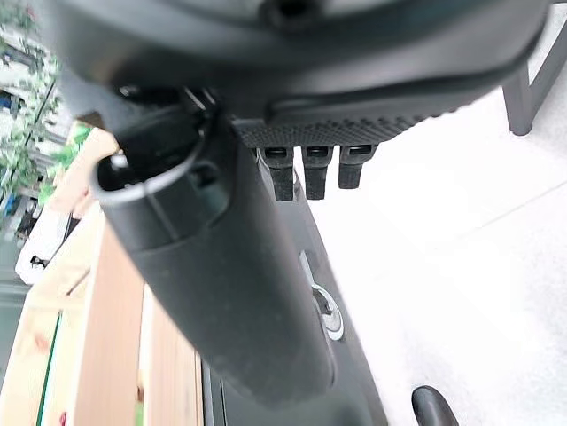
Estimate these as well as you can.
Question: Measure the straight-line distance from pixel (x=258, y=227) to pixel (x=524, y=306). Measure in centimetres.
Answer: 61.2 centimetres

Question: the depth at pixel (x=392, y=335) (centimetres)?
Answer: 59.4 centimetres

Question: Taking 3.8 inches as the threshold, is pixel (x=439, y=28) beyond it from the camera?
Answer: No

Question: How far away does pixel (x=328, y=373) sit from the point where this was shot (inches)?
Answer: 3.6 inches

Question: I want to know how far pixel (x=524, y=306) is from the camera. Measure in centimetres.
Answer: 46.8 centimetres

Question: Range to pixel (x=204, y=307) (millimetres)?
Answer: 62 millimetres

